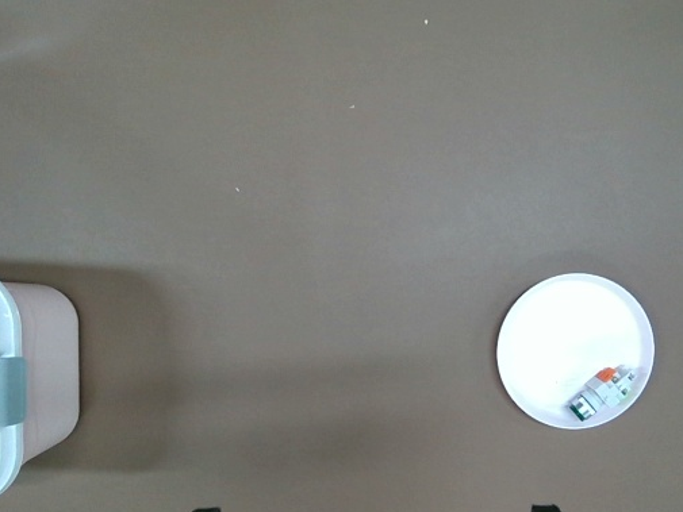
<question>What does the white plate measure across? Tell me briefly.</question>
<answer>Just about 0.185 metres.</answer>
